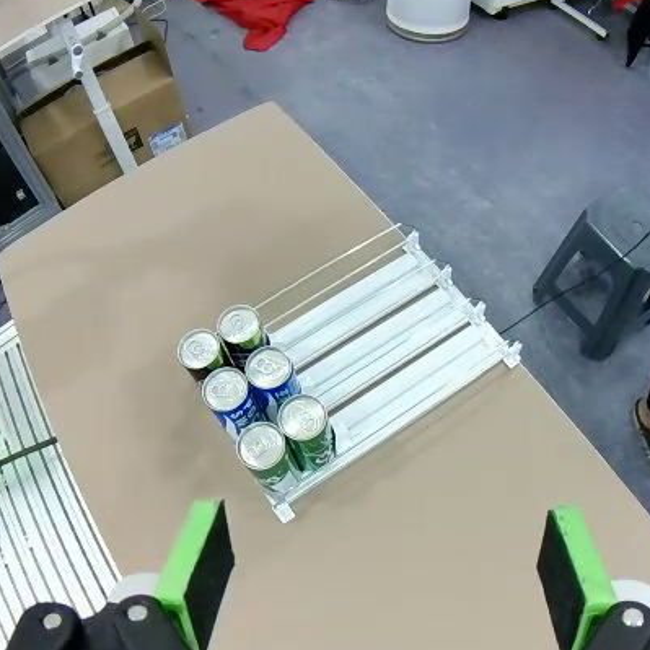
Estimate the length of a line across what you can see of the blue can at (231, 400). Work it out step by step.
Actual span ~ 4.6 cm
Edge pixels: (214, 413), (248, 388)
Span in the image = sqrt((248 - 214)**2 + (413 - 388)**2) = 42 px
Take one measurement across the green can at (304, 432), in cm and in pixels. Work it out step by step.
Actual span ~ 4.6 cm
Edge pixels: (288, 441), (328, 421)
Span in the image = sqrt((328 - 288)**2 + (441 - 421)**2) = 45 px
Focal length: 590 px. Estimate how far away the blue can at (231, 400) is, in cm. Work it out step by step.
Depth = focal length * actual span / span in the image = 590 * 4.6 / 42 = 64.6 cm
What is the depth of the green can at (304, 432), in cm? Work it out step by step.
Depth = focal length * actual span / span in the image = 590 * 4.6 / 45 = 60.3 cm
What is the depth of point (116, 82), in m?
1.872
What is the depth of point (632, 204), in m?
1.527
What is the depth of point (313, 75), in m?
2.354
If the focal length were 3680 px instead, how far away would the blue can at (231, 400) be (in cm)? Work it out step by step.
Depth = focal length * actual span / span in the image = 3680 * 4.6 / 42 = 403.0 cm
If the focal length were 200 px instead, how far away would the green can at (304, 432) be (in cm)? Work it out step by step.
Depth = focal length * actual span / span in the image = 200 * 4.6 / 45 = 20.4 cm
